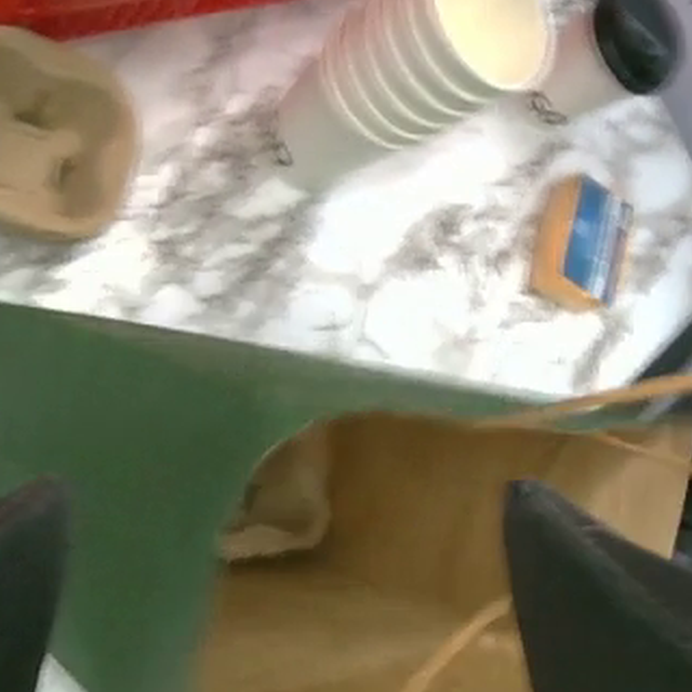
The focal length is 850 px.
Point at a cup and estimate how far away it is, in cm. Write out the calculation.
Position in the image: (619, 52)
Opposite edges: (569, 20), (635, 94)
Span in pixels = √((635 − 569)² + (94 − 20)²) = 99 px
Real span ≈ 7.7 cm
Distance = focal length × real span ÷ span in pixels = 850 × 7.7 ÷ 99 = 66.1 cm
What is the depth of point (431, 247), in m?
0.65
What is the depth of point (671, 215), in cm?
80.9
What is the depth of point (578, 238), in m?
0.69
